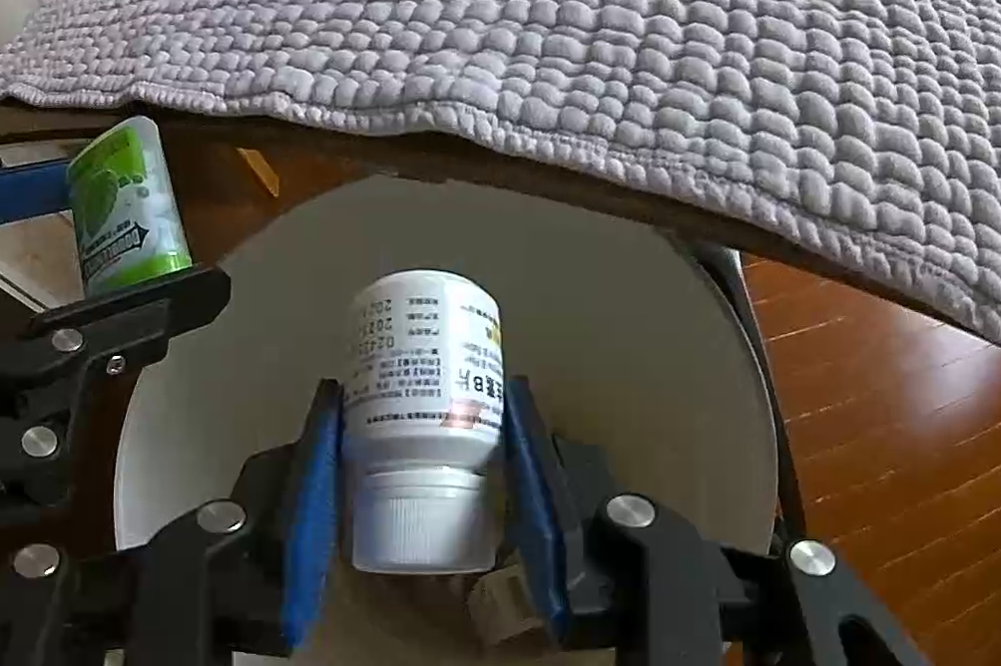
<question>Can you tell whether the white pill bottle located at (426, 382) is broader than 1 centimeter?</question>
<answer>yes</answer>
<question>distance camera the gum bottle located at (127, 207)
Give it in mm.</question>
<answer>158 millimeters</answer>
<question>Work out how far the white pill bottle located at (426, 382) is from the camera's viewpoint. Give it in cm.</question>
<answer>10.4 centimeters</answer>
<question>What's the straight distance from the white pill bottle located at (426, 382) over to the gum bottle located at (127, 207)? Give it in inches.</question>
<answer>4.1 inches</answer>
